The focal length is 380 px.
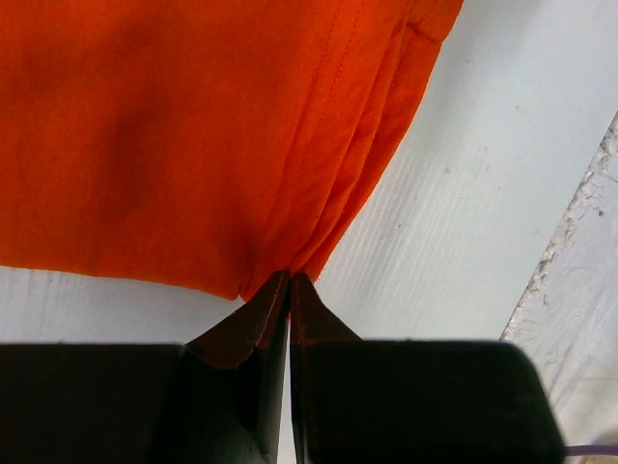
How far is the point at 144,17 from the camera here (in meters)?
0.113

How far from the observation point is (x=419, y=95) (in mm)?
149

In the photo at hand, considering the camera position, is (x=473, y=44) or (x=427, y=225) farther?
(x=427, y=225)

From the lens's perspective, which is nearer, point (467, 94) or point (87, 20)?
point (87, 20)

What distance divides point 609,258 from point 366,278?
21.0cm

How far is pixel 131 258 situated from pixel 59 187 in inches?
1.29

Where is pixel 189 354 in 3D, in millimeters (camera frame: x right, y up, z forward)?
(-11, -11, 37)

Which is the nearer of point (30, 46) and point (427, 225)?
point (30, 46)

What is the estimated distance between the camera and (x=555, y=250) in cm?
24.1

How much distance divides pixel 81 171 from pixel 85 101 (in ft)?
0.072

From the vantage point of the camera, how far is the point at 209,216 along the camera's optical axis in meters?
0.141

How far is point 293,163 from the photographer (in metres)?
0.144

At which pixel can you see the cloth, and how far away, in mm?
(144, 126), 125 mm

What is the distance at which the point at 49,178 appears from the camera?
119 mm

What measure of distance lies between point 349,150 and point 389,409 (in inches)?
4.91

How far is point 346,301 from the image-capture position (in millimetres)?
186

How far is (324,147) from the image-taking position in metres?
0.142

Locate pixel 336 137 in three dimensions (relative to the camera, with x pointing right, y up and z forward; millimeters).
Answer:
(12, 38, 142)
